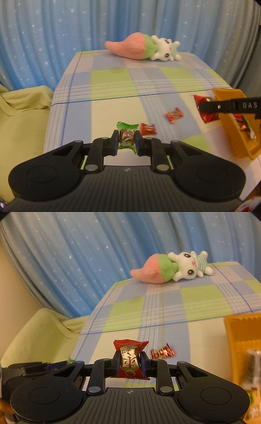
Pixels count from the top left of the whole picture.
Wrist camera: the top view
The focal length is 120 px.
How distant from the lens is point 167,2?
0.55m

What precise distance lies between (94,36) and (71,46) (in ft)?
0.55

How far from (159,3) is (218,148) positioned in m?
0.78

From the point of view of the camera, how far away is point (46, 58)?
0.65 meters

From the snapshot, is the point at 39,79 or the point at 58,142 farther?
the point at 39,79

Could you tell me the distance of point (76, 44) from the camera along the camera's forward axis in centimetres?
65.8

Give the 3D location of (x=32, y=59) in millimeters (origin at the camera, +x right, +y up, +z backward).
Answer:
(-689, 318, -646)

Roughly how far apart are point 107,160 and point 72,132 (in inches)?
4.50

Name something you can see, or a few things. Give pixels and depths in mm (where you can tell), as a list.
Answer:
- yellow-green cloth-covered seat (21,117)
- checked tablecloth (114,91): 394 mm
- orange basket (238,140)
- green-wrapped candy (126,136): 145 mm
- cloth (119,111): 337 mm
- red candy (207,116)

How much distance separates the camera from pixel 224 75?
105.9cm

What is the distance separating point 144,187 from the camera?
0.05 m

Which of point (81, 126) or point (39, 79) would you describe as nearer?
point (81, 126)

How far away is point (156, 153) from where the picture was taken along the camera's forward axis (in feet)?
0.25

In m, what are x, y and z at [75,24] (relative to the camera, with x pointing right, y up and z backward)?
(-0.305, 0.468, -0.560)

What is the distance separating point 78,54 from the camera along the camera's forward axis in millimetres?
621

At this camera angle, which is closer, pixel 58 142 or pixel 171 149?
pixel 171 149

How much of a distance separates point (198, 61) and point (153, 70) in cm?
38.2

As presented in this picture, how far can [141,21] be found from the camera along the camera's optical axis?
22.95 inches
